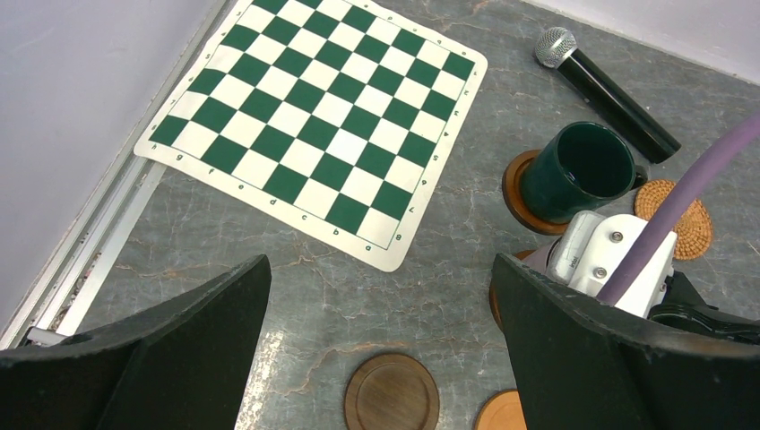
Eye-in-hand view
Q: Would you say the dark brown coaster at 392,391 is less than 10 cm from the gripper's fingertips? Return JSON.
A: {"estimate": false}
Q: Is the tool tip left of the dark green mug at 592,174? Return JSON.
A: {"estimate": true}
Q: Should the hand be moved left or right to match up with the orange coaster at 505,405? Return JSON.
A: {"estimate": "right"}
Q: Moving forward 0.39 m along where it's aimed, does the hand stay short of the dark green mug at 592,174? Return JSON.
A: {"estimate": false}
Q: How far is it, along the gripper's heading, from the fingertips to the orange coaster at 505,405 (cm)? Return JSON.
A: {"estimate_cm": 1.5}
